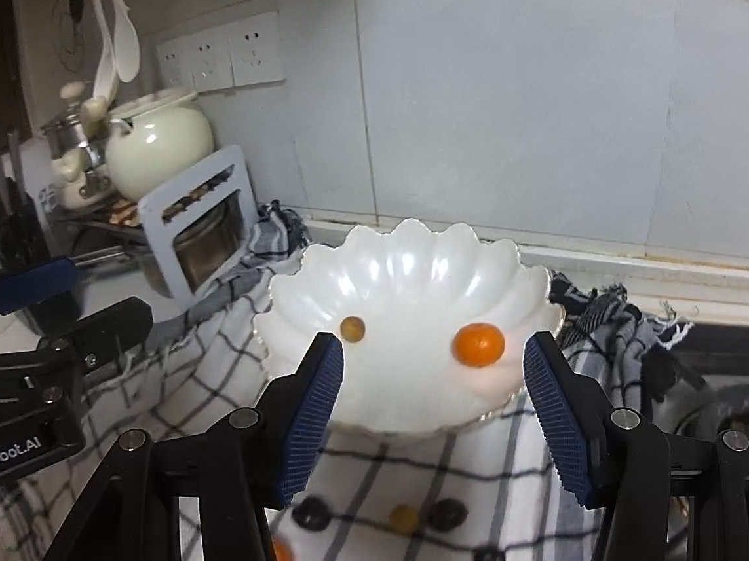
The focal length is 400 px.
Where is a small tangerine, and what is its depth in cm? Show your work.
Pixel: (478, 345)
Opposite edges: (451, 345), (505, 345)
Apparent span = 505 - 451 = 54 px
Physical span ≈ 4.9 cm
Depth = focal length × physical span / apparent span = 400 × 4.9 / 54 = 36.3 cm
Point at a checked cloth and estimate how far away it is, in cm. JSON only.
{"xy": [428, 469], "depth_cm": 28.4}
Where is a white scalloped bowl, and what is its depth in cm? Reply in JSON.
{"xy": [415, 266], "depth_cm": 47.2}
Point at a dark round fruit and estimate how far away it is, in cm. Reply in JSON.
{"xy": [314, 512], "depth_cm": 23.1}
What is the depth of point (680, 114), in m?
0.35
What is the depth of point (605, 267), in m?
0.45
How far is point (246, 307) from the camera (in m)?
0.44
